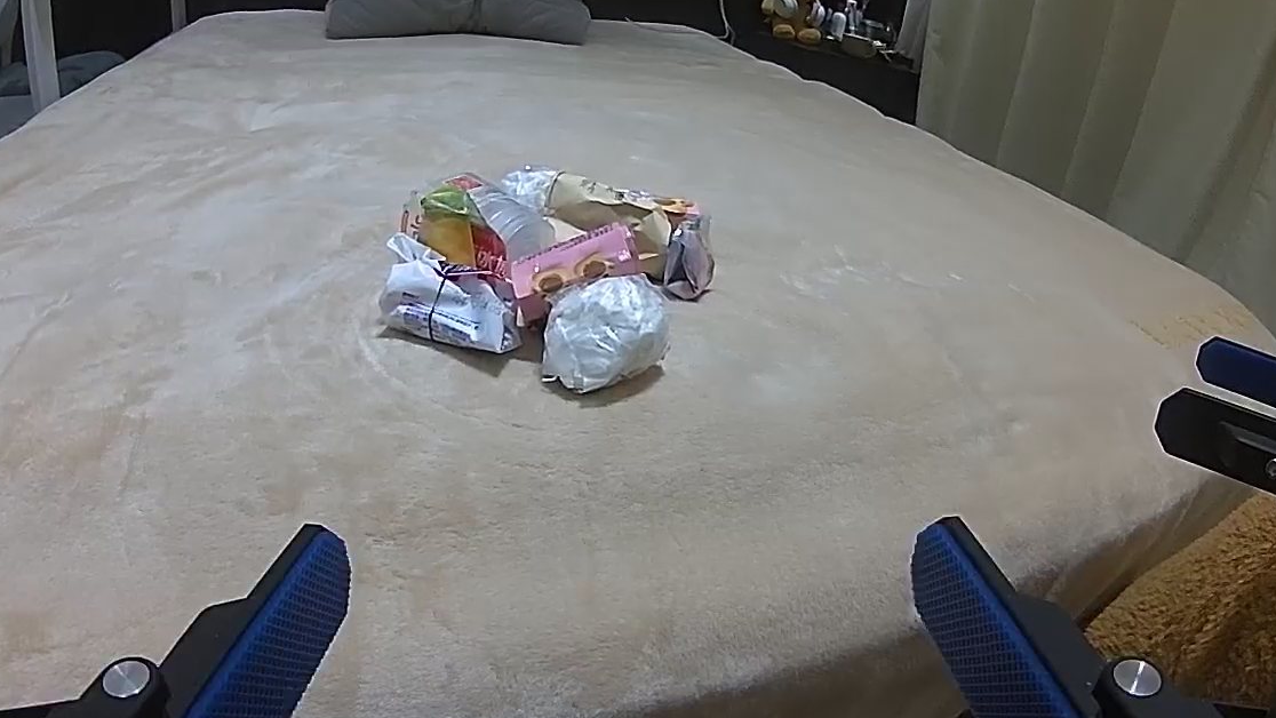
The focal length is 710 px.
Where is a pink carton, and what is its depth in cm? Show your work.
Location: (603, 253)
Edge pixels: (516, 296), (634, 247)
Apparent size = √((634 - 516)² + (296 - 247)²) = 128 px
True size ≈ 6.3 cm
Depth = focal length · true size / apparent size = 710 · 6.3 / 128 = 34.9 cm
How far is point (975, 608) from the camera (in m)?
0.088
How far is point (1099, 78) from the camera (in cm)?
145.4
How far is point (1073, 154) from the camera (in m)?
1.607
